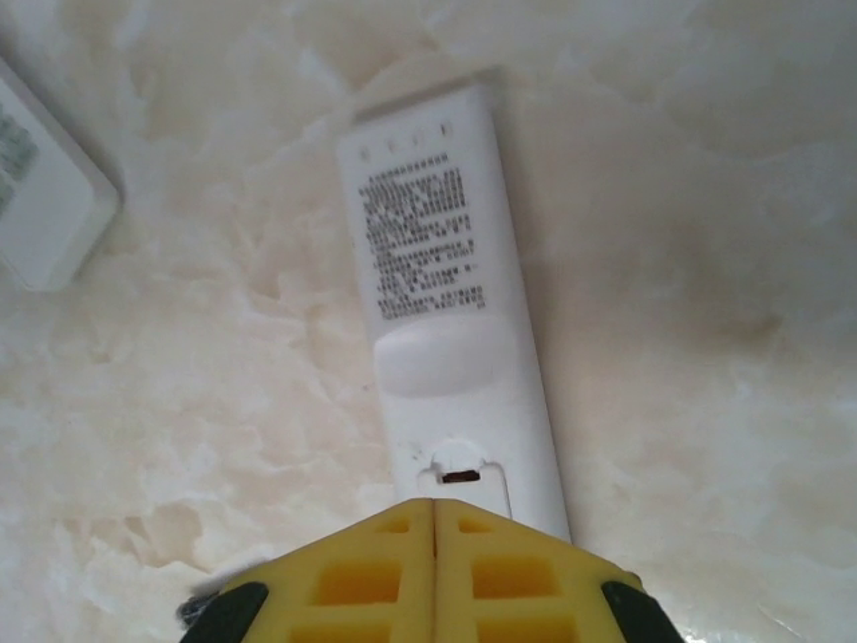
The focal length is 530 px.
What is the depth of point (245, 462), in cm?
19.4
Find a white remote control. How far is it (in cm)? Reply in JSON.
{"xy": [438, 268], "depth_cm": 15.0}
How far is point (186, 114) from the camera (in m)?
0.20
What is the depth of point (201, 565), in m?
0.20
